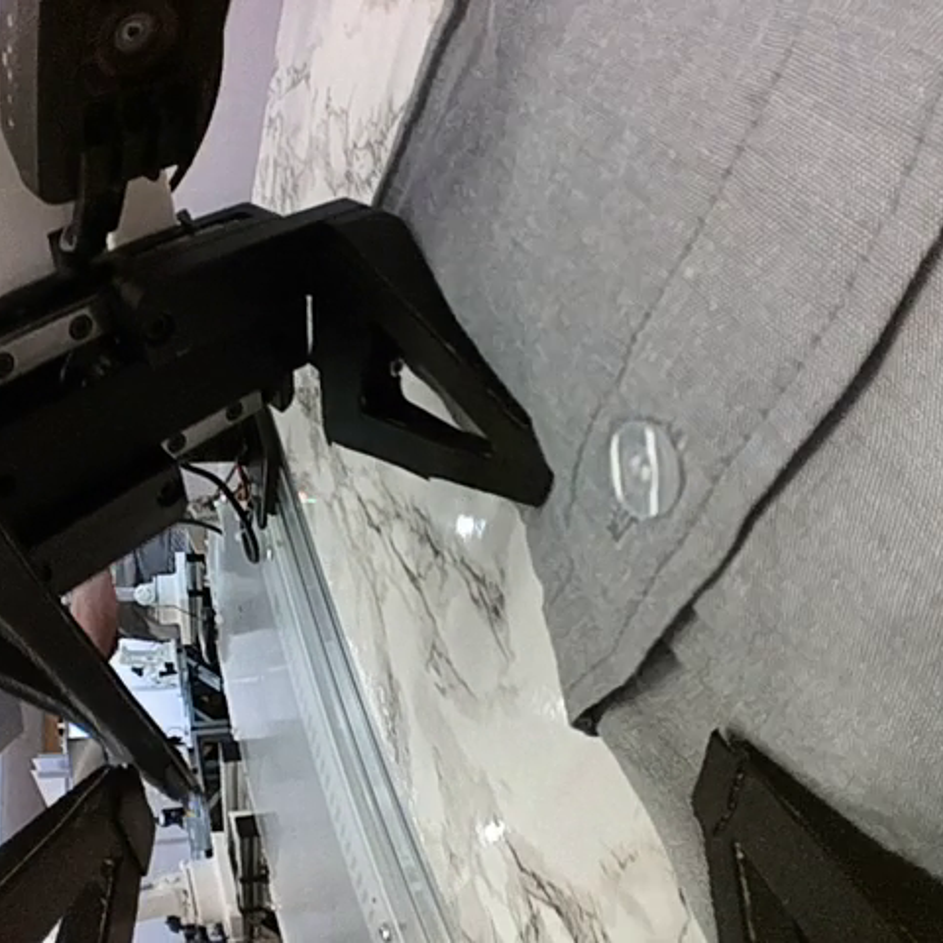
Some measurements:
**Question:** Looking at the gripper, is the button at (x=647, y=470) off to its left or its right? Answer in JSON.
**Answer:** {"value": "right"}

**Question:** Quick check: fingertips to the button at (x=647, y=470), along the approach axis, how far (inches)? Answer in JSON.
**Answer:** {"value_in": 1.6}

